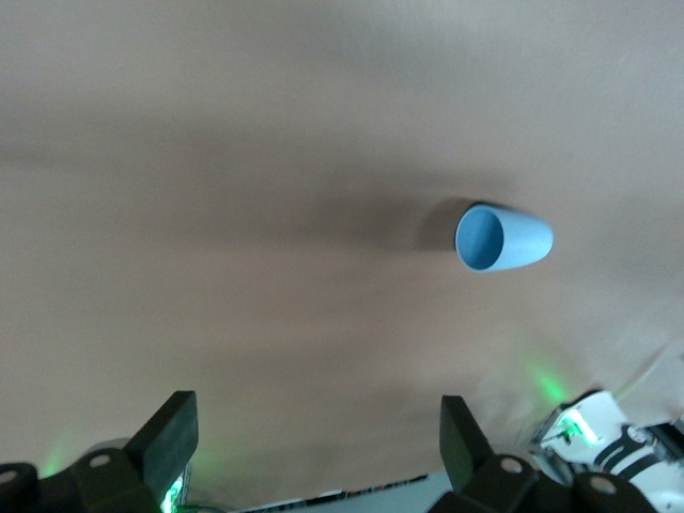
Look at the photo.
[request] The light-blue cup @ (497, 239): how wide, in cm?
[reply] 7.2 centimeters.
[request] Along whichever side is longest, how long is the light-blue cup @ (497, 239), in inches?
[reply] 4.8 inches.
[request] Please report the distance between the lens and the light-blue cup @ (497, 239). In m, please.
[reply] 0.507 meters.
